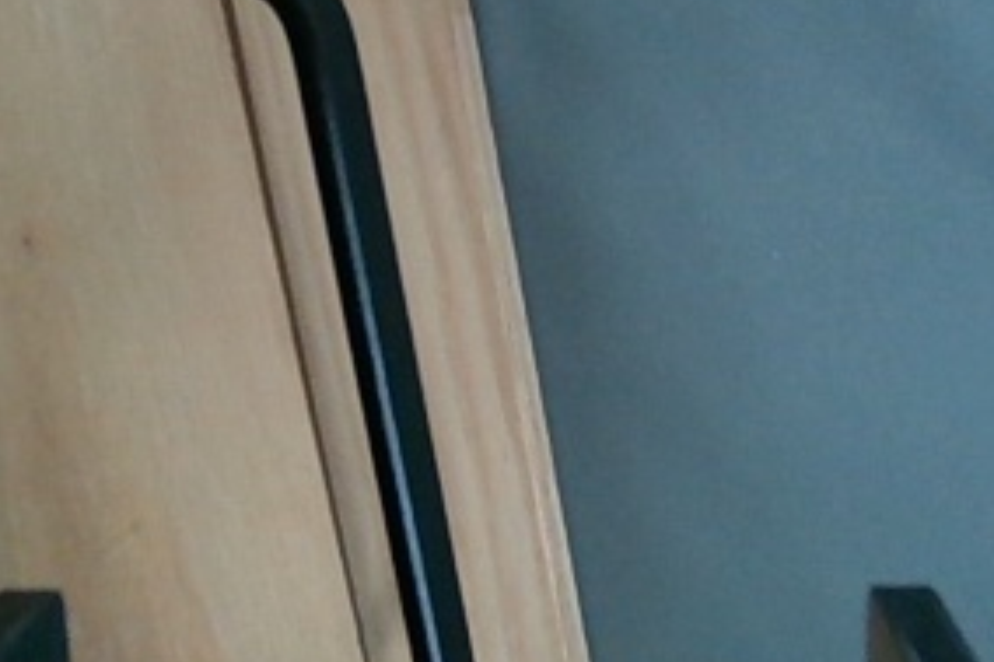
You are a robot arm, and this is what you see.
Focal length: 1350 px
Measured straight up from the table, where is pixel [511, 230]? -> 0.0 centimeters.
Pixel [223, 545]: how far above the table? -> 18.0 centimeters.
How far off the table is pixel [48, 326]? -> 20.4 centimeters.
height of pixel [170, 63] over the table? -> 16.2 centimeters.
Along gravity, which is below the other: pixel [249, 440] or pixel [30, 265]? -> Pixel [249, 440].
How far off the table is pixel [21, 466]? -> 21.6 centimeters.
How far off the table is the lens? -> 34.0 centimeters.
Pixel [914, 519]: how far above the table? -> 0.0 centimeters.
